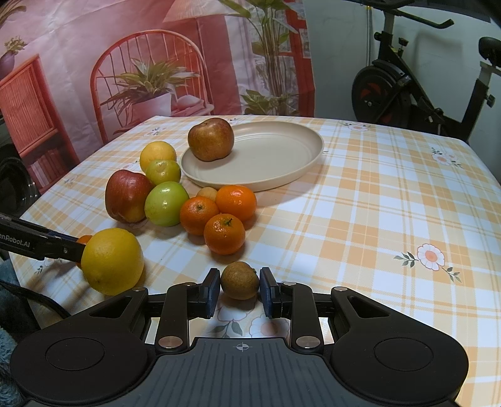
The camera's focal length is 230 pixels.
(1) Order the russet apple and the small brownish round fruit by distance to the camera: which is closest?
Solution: The small brownish round fruit
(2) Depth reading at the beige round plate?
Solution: 303 millimeters
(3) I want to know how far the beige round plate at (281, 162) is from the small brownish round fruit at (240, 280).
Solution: 206 millimeters
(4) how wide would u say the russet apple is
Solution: 66 millimeters
